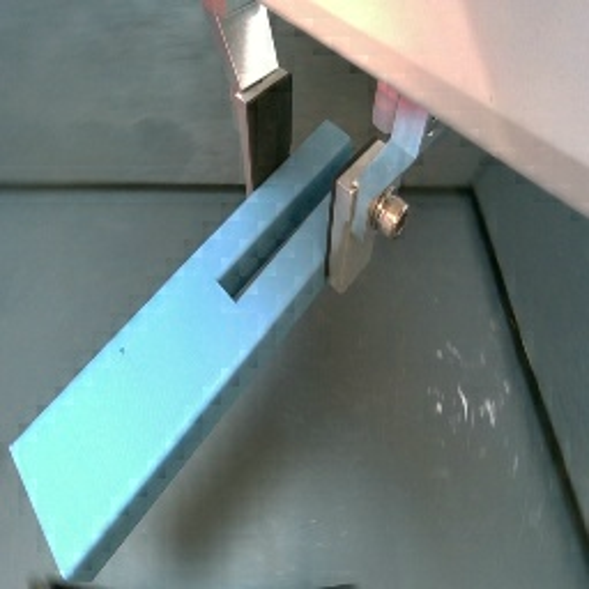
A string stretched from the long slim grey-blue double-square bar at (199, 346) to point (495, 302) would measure 21.2 cm.
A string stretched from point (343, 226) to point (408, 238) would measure 16.9 cm.
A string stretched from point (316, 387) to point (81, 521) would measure 14.0 cm.
